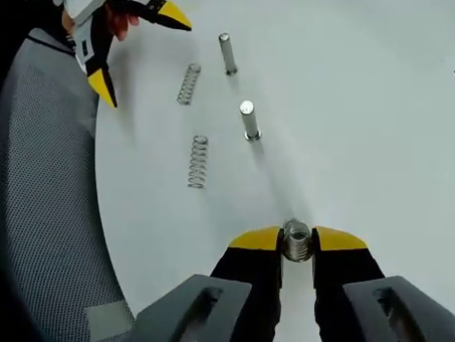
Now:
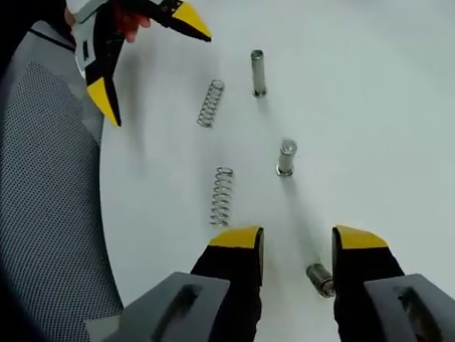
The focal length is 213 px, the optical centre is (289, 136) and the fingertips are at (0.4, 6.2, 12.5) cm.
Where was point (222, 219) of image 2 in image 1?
[198, 181]
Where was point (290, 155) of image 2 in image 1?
[251, 115]
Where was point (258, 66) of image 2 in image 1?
[227, 48]
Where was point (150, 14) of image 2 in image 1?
[138, 13]
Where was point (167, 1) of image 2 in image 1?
[153, 1]
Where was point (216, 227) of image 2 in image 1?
[193, 190]
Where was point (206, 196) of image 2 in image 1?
[185, 164]
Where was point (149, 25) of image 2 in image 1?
[138, 23]
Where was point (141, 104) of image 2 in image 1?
[131, 90]
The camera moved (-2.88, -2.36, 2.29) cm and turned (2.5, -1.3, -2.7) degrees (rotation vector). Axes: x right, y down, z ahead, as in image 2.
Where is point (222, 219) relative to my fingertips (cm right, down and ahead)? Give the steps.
Same point in image 1: (198, 181)
Lens distortion: too large to triangulate
Depth ≈ 17.2 cm
Right of the camera ≈ -6.0 cm
Down from the camera ≈ 7.4 cm
Offset = (right, down, depth) − fingertips = (-6.0, 7.4, 17.2) − (0.4, 6.2, 12.5) = (-6.4, 1.2, 4.7) cm
Is that point where the fingertips would close? no
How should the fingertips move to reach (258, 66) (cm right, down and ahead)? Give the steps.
Same point in image 1: (227, 48)
Lens distortion: too large to triangulate
Depth ≈ 18.3 cm
Right of the camera ≈ -2.8 cm
Down from the camera ≈ -6.2 cm
Offset = (right, down, depth) − fingertips = (-2.8, -6.2, 18.3) − (0.4, 6.2, 12.5) = (-3.2, -12.4, 5.8) cm
Is that point where the fingertips would close? no
